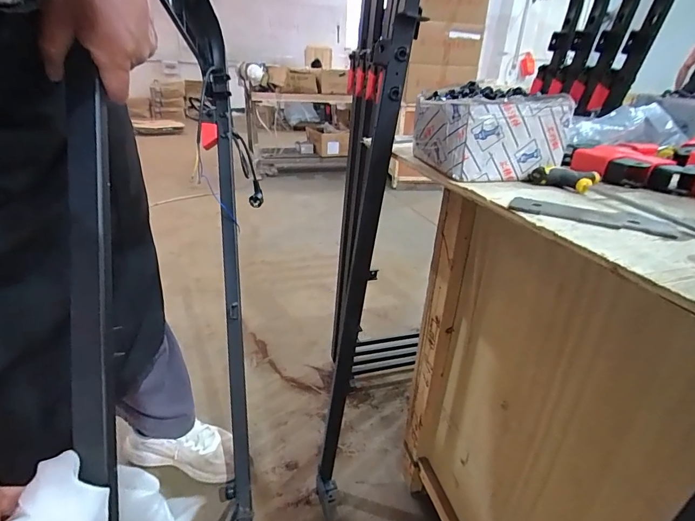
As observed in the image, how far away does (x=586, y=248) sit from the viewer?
260 millimetres

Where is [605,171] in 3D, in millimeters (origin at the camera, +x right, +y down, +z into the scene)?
(293, -101, 432)

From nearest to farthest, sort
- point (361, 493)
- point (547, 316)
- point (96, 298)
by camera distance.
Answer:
point (96, 298)
point (547, 316)
point (361, 493)

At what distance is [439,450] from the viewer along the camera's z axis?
0.738m

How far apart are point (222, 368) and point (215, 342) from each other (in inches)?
4.39

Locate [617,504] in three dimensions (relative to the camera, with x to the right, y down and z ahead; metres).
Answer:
(0.299, 0.270, 0.422)

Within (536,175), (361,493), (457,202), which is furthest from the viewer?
(361,493)

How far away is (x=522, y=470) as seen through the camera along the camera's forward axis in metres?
0.538

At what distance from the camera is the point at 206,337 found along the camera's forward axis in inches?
52.68

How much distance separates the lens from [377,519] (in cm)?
81.7

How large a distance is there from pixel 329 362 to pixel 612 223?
101.9 cm

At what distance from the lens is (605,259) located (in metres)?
0.245

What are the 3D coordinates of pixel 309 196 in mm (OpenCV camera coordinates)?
(-252, -430, 2563)

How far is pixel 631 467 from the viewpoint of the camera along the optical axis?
0.402m

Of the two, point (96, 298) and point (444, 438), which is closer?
point (96, 298)

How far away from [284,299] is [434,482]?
968 millimetres

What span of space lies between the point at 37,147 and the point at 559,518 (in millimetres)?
764

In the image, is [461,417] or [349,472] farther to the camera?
[349,472]

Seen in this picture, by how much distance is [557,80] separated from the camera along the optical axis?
895mm

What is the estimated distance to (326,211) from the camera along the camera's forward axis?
8.035 feet

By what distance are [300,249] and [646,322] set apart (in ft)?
6.767

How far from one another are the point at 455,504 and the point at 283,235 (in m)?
1.897

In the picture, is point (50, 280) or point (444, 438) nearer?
point (50, 280)
